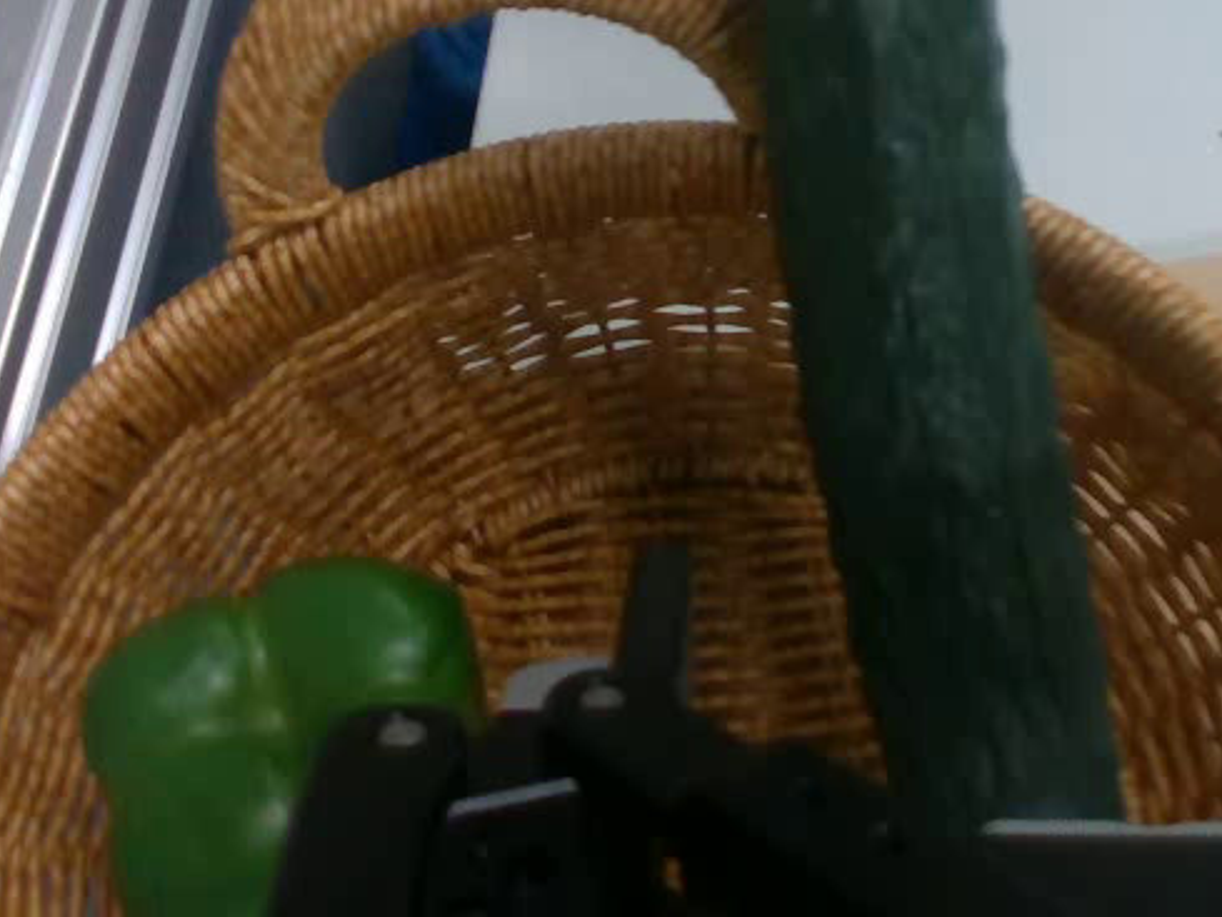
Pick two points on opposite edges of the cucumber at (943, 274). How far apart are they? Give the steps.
Real span ≈ 3.6 cm
Edges: (791, 299), (1030, 260)
Apparent span = √((1030 − 791)² + (299 − 260)²) = 242 px
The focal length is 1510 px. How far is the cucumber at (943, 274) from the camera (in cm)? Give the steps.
Depth = focal length × real span / apparent span = 1510 × 3.6 / 242 = 22.5 cm
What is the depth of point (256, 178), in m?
0.265
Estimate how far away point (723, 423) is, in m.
0.315
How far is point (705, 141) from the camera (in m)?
0.267
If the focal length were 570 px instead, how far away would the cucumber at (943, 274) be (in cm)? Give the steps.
Depth = focal length × real span / apparent span = 570 × 3.6 / 242 = 8.5 cm
